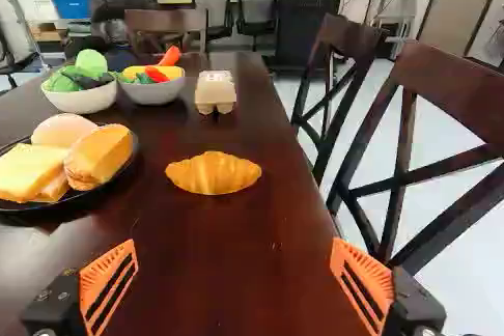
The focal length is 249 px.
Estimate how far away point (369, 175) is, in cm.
158.1
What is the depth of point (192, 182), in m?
0.366
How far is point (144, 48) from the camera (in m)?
1.096
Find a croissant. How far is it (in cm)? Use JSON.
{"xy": [215, 174], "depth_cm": 35.5}
